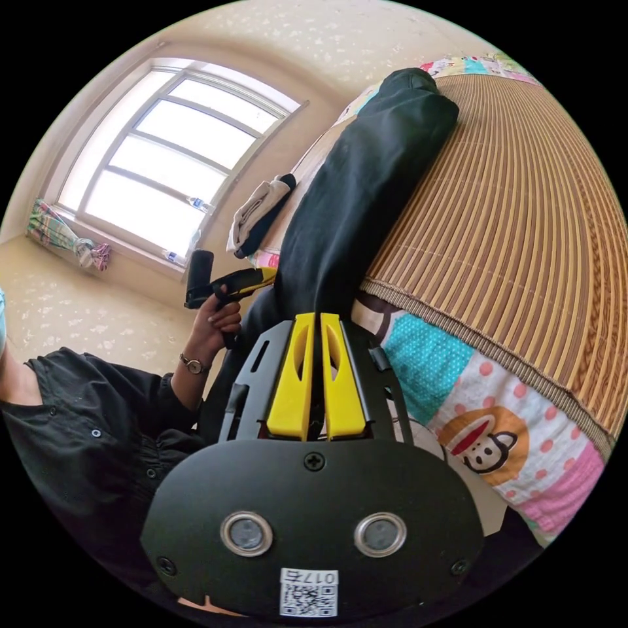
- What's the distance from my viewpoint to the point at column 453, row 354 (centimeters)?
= 11.0
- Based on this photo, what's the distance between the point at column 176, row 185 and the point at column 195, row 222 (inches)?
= 17.3
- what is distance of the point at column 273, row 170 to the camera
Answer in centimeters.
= 124.5
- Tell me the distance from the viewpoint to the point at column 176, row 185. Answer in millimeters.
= 1112
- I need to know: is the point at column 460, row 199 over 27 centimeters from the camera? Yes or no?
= no
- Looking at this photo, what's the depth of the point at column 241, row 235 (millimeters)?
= 635
